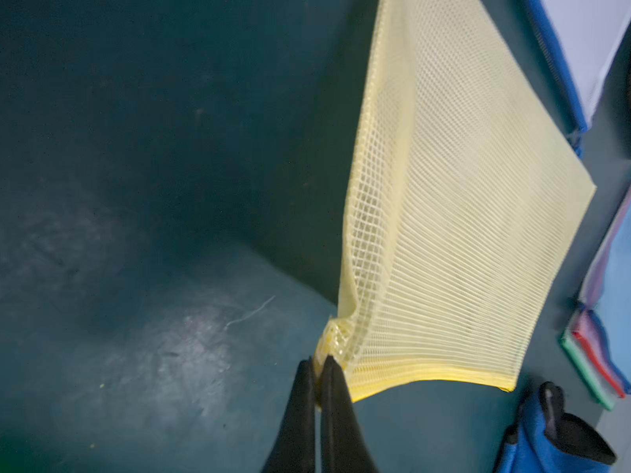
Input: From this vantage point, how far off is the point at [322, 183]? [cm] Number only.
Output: 13.8
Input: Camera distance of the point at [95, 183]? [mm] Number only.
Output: 99
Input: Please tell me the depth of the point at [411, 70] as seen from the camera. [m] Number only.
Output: 0.142
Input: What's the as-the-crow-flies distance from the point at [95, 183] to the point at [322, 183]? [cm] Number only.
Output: 9.3
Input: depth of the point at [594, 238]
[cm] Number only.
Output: 33.0
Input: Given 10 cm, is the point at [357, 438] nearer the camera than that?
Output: yes
